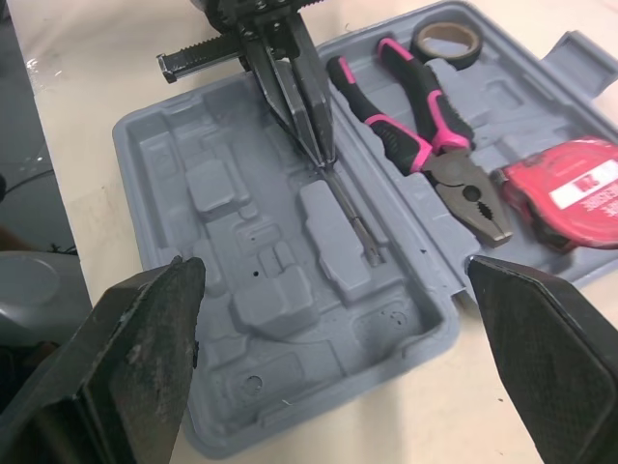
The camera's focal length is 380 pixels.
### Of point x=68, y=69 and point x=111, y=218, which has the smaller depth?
Point x=111, y=218 is in front.

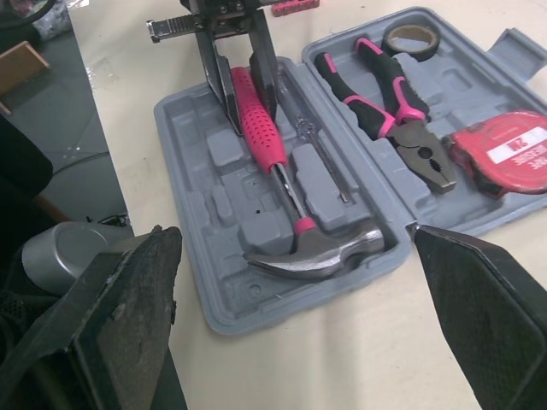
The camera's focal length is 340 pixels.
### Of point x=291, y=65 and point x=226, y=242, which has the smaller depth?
Point x=226, y=242 is in front.

